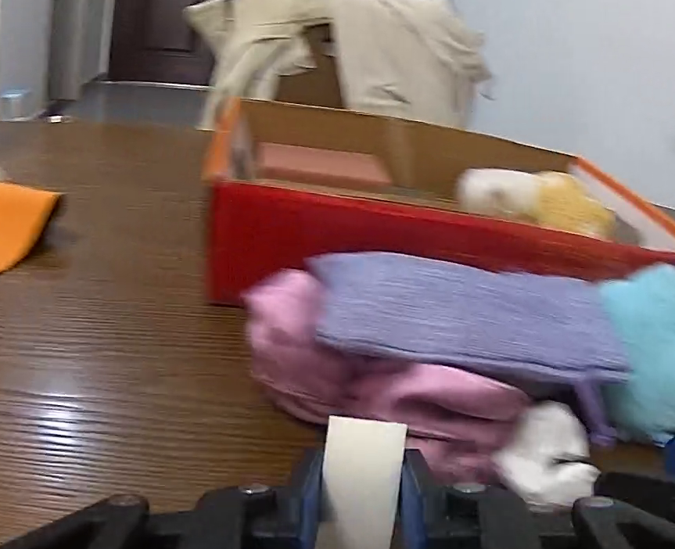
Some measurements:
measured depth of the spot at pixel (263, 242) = 0.291 m
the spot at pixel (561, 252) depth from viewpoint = 0.312 m
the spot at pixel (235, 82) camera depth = 1.035 m
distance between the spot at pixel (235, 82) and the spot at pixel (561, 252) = 0.861 m
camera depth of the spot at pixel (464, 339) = 0.215 m
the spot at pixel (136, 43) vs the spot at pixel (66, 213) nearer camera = The spot at pixel (66, 213)
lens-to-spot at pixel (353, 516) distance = 0.132 m
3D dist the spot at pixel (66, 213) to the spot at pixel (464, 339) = 0.297 m
